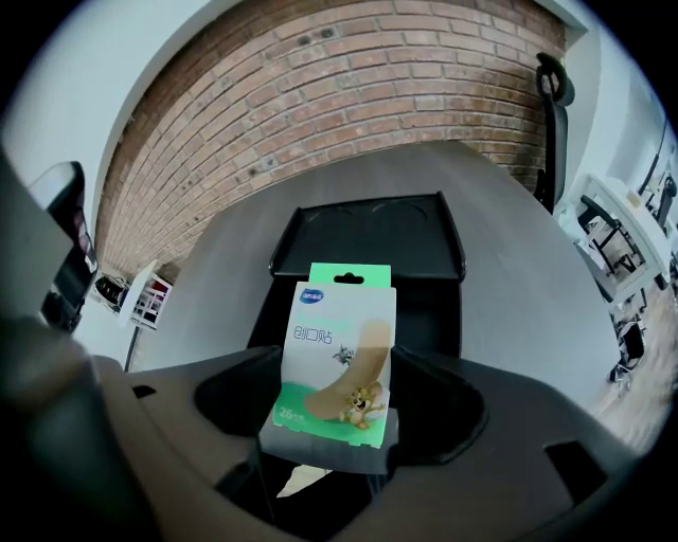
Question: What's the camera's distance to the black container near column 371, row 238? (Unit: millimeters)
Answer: Around 200 millimeters

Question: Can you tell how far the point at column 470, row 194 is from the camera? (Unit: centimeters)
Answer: Around 28.0 centimeters

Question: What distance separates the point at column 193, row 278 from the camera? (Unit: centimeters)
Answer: Around 42.4 centimeters

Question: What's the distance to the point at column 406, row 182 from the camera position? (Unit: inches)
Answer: Around 14.3 inches

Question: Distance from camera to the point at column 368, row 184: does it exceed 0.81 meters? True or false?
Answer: False

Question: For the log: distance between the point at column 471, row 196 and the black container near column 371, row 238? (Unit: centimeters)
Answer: Around 29.4 centimeters

